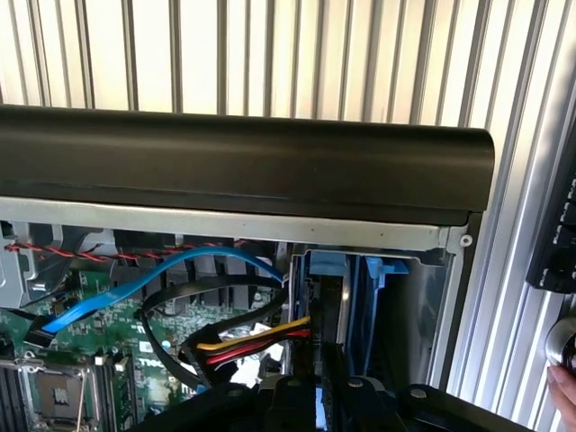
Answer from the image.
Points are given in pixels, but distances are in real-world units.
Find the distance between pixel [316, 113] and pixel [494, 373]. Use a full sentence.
The vector from pixel [316, 113] to pixel [494, 373] has a length of 30.7 centimeters.
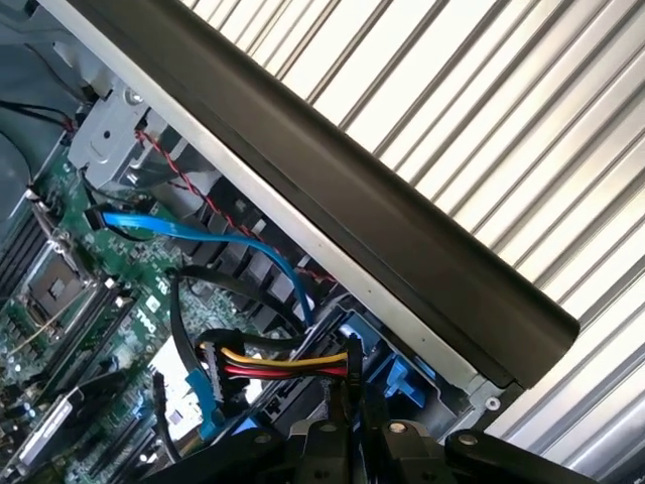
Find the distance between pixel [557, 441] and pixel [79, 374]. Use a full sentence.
The vector from pixel [557, 441] to pixel [79, 374] has a length of 41.7 centimeters.
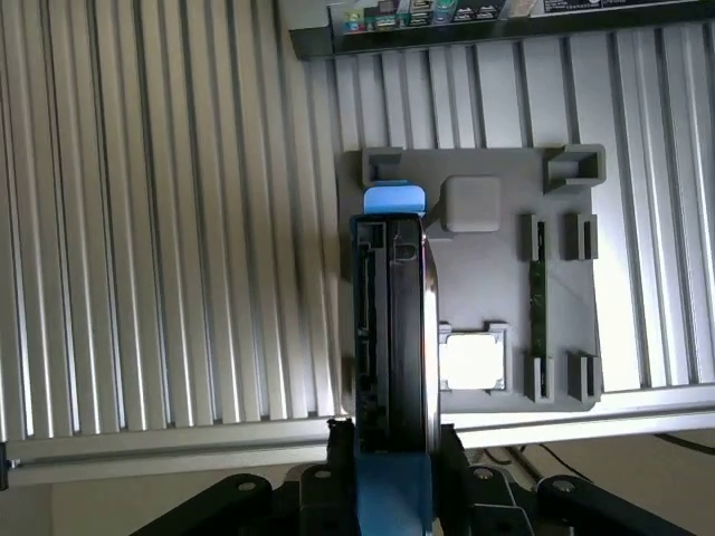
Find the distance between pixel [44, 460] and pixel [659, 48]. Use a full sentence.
The vector from pixel [44, 460] to pixel [659, 48] has a length of 62.5 centimeters.
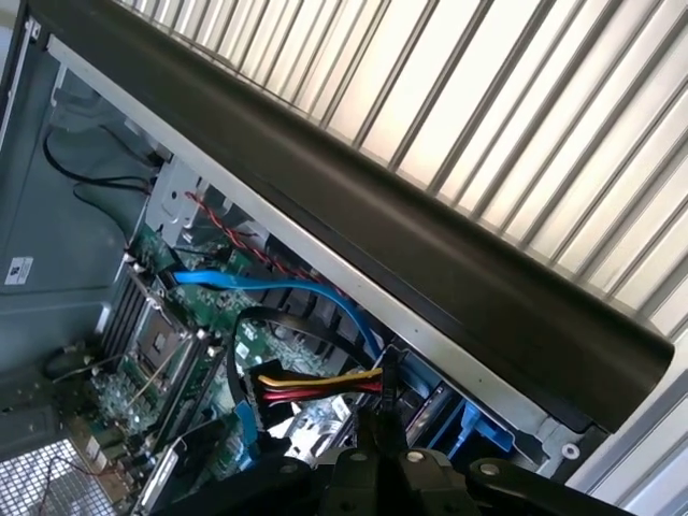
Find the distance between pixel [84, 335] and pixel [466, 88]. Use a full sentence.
The vector from pixel [84, 335] to pixel [466, 88] has a length of 49.9 centimeters.
